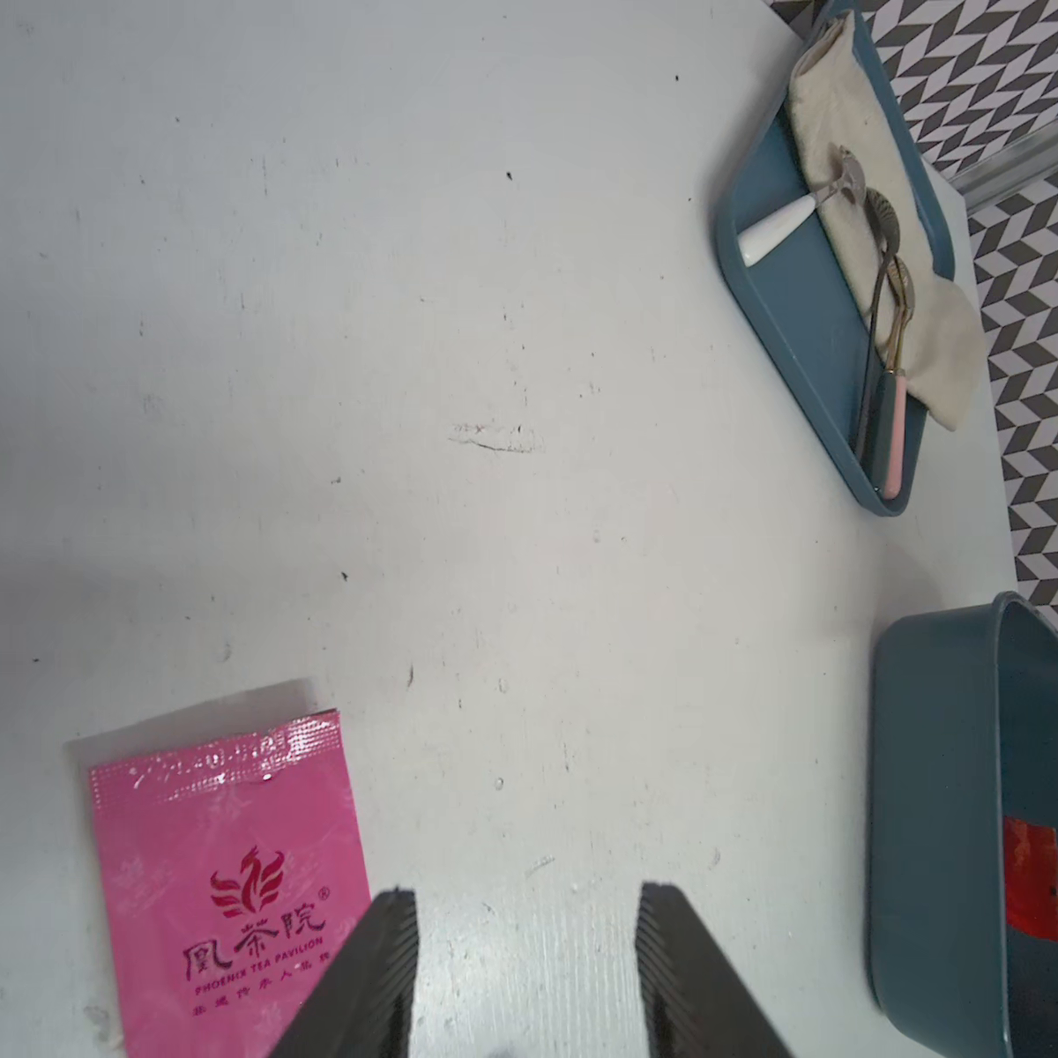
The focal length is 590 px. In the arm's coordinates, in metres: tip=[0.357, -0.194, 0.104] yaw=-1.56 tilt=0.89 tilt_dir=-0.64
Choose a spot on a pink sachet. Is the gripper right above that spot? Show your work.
Pink sachet: at (229, 843)
Spot straight below the gripper: (298, 799)
Offset right in the image ≈ -0.016 m
Offset up in the image ≈ -0.008 m
Image right, in the arm's axes = (cos(yaw), sin(yaw)) = (cos(-1.56), sin(-1.56)) = (0.011, -1.000)
Image up, in the arm's axes = (-sin(yaw), cos(yaw)) = (1.000, 0.011)
Move = offset right · image right + offset up · image up = -0.016 · (0.011, -1.000) + (-0.008) · (1.000, 0.011) = (-0.008, 0.016) m
New position = tip + move = (0.357, -0.194) + (-0.008, 0.016) = (0.349, -0.178) m
Distance to move = √((-0.008)² + 0.016²) = 0.018 m
Lined up (within 0.02 m)? 0.018 < 0.02, so yes
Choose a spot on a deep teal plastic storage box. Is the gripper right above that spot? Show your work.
Deep teal plastic storage box: at (981, 989)
Spot straight below the gripper: (298, 799)
Offset right in the image ≈ 0.314 m
Offset up in the image ≈ -0.107 m
Image right, in the arm's axes = (cos(yaw), sin(yaw)) = (cos(-1.56), sin(-1.56)) = (0.011, -1.000)
Image up, in the arm's axes = (-sin(yaw), cos(yaw)) = (1.000, 0.011)
Move = offset right · image right + offset up · image up = 0.314 · (0.011, -1.000) + (-0.107) · (1.000, 0.011) = (-0.104, -0.315) m
New position = tip + move = (0.357, -0.194) + (-0.104, -0.315) = (0.253, -0.509) m
Distance to move = √((-0.104)² + (-0.315)²) = 0.332 m
Lined up (within 0.02 m)? 0.332 ≥ 0.02, so no
